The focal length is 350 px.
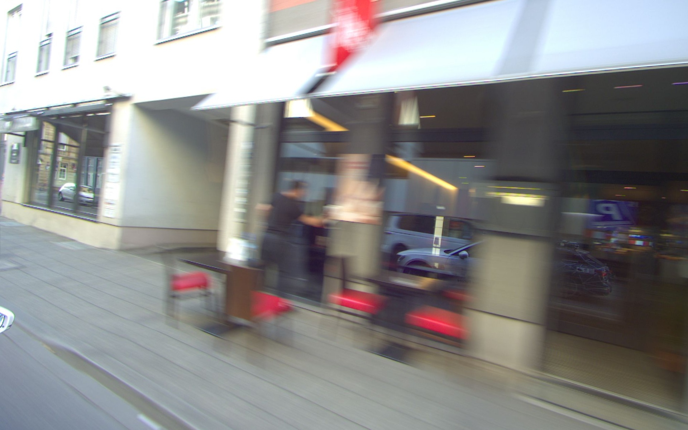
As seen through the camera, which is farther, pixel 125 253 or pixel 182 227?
pixel 182 227

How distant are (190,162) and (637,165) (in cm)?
996

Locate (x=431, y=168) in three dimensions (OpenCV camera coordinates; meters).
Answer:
(2.62, -1.64, 10.74)

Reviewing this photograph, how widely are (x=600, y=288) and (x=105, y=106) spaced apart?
1076cm

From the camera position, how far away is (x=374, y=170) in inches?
171

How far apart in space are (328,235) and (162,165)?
4974 millimetres

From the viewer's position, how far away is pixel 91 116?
8.48 m

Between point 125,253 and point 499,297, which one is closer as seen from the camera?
point 499,297

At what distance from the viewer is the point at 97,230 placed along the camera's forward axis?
26.0 ft

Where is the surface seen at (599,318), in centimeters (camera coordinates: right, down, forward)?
(447, 159, 623)

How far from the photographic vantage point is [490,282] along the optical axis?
11.8 ft

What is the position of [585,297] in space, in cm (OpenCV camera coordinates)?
(432, 126, 637)

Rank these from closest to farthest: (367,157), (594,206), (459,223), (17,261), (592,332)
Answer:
(367,157), (592,332), (17,261), (594,206), (459,223)

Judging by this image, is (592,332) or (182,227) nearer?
(592,332)

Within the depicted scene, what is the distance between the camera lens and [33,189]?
10.0 metres

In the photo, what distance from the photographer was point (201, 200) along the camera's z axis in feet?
29.6

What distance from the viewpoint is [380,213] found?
4.39 metres

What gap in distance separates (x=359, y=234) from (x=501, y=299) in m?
1.74

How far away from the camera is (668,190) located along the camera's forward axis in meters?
4.60

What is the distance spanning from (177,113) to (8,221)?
720 centimetres

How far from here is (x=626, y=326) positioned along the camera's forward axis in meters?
6.03

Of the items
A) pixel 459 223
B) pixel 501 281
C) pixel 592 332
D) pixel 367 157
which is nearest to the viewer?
pixel 501 281

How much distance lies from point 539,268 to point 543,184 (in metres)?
0.77
